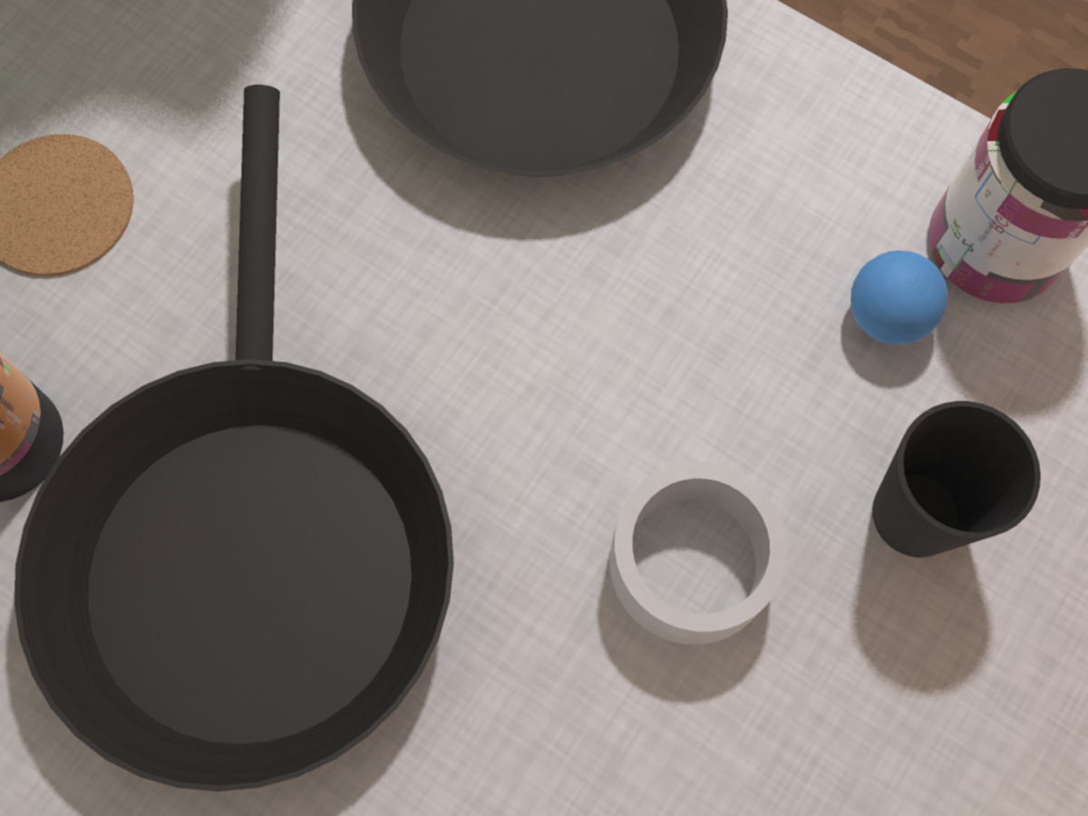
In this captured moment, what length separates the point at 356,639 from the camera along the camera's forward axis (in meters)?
0.745

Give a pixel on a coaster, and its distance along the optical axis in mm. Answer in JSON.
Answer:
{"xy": [61, 204], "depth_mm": 831}

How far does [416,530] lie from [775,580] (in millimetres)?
205

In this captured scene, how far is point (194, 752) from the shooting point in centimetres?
71.1

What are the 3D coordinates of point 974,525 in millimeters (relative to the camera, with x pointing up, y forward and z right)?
(-66, 739, 243)

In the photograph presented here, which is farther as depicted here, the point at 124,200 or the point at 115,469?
the point at 124,200

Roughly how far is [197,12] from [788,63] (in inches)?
15.72

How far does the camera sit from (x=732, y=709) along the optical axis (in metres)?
0.738

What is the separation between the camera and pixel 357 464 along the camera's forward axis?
77.8 cm

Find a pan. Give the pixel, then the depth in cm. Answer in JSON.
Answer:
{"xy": [235, 552], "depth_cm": 76.0}

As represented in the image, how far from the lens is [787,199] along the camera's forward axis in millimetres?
842

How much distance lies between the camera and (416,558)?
0.753 m

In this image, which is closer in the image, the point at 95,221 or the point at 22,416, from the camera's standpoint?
the point at 22,416

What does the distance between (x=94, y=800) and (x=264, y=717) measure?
0.101 meters

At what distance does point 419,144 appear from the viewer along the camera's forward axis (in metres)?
0.852

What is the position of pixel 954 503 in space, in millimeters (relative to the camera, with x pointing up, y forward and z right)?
(-57, 774, 243)

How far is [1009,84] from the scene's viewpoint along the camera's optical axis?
6.376 ft

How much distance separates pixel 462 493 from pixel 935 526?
0.271m

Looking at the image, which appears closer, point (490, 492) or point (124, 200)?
point (490, 492)
